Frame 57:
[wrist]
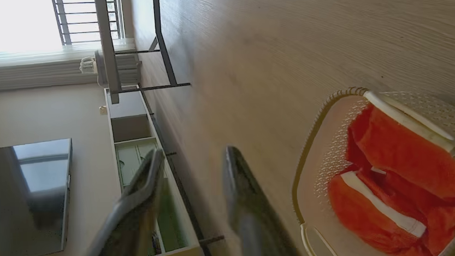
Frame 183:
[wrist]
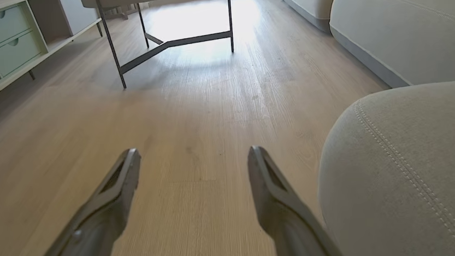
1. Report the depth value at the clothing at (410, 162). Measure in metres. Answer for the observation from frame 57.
0.39 m
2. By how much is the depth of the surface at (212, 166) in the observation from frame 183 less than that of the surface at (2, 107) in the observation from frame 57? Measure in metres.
1.87 m
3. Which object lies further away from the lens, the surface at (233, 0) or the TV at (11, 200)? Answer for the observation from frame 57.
the TV at (11, 200)
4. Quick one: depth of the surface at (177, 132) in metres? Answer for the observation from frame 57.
2.07 m
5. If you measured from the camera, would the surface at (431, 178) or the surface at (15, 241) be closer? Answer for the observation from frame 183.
the surface at (431, 178)
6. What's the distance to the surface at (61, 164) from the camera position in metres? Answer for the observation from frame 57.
2.07 m
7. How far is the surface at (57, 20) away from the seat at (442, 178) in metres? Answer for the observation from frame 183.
2.23 m
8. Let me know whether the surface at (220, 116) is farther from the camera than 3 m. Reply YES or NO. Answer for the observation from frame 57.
NO
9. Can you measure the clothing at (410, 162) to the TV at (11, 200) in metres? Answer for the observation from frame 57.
2.26 m
